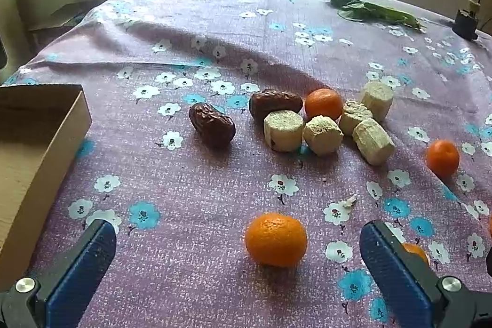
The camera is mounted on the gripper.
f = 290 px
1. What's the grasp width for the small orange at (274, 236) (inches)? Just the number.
1.4
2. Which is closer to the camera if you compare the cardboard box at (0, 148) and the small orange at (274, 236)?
small orange
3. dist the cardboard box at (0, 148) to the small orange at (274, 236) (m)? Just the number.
0.261
